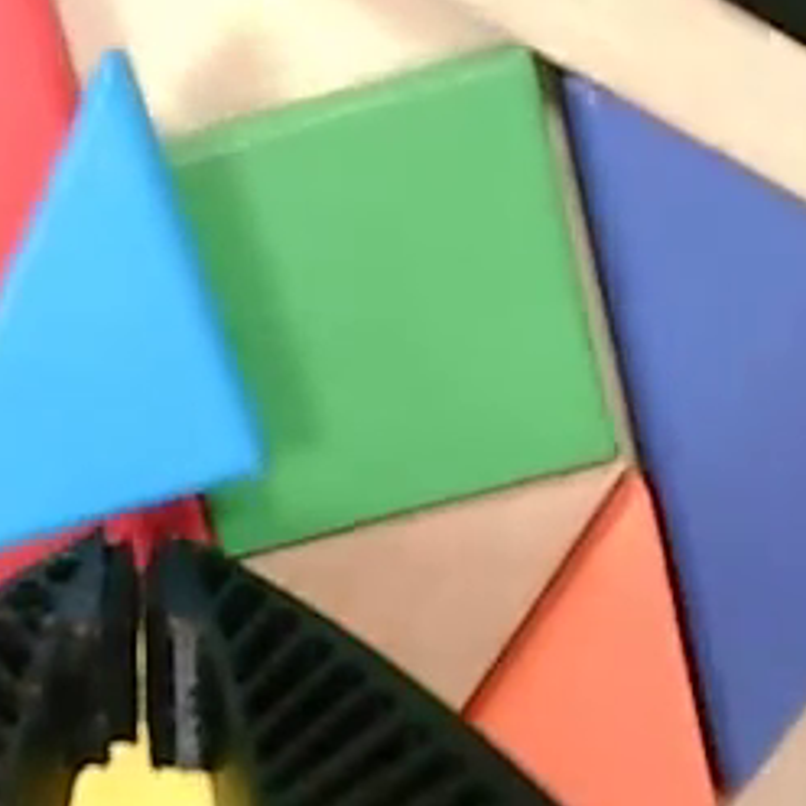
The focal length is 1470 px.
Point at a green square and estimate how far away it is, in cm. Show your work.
Location: (391, 255)
Edge pixels: (330, 97), (424, 506)
Span in the image = sqrt((424 - 330)^2 + (506 - 97)^2) = 420 px
True span: about 3.7 cm
Depth = focal length * true span / span in the image = 1470 * 3.7 / 420 = 12.9 cm
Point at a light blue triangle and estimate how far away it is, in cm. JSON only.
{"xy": [102, 401], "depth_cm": 12.4}
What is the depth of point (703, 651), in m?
0.135
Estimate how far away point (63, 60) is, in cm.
12.4
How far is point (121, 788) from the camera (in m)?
0.142
